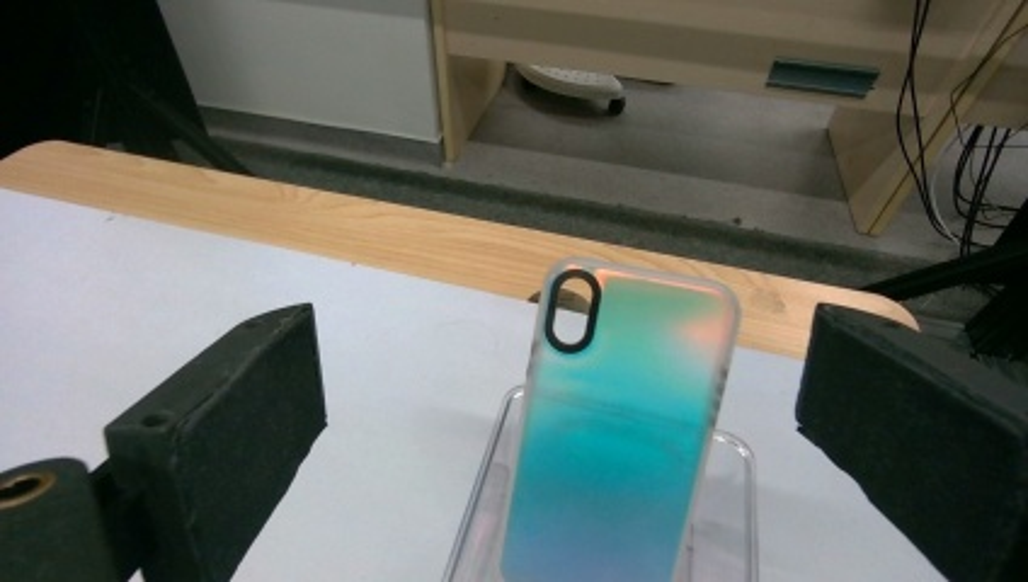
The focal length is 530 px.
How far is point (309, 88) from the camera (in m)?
1.530
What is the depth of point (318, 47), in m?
1.420
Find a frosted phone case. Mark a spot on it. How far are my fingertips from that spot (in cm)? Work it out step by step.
Where the fingertips would meet: at (554, 320), depth: about 11.2 cm
Frosted phone case: at (621, 389), depth: about 20.1 cm
Forward = object depth - fingertip depth = 20.1 - 11.2 = 8.9 cm
Right of the fingertips: about 3.3 cm
Down from the fingertips: about 3.1 cm
Straight-line distance = sqrt(forward^2 + right^2 + down^2) = sqrt(8.9^2 + 3.3^2 + 3.1^2) = 10.0 cm
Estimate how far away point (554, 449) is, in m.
0.208
